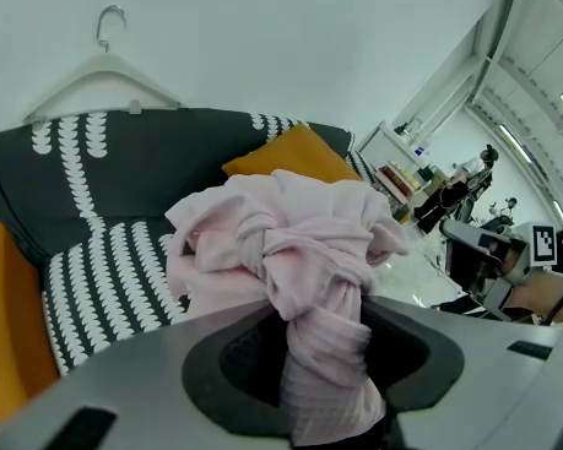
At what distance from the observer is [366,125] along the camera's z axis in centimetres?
111.9

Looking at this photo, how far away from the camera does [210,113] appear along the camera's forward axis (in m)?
0.48

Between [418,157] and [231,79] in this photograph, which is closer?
[231,79]

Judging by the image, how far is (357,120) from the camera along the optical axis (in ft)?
3.30

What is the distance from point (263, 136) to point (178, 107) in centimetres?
28.4

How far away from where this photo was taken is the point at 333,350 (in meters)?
0.09

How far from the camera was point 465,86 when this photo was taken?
180.3 centimetres

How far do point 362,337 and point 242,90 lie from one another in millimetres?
633

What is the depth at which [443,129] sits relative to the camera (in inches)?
119.85

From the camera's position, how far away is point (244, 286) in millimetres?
110

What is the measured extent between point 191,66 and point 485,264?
701 millimetres

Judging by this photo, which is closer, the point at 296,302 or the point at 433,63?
the point at 296,302

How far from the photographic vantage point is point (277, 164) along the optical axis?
0.51 metres

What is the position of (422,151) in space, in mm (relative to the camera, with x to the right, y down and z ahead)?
(1153, -610, 1183)

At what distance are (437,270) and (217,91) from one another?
2665mm

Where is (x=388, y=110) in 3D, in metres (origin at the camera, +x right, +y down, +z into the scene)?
(0.790, -0.881, 1.110)

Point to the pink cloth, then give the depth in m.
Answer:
(281,253), 0.102 m

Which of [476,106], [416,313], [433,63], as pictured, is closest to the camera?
[416,313]
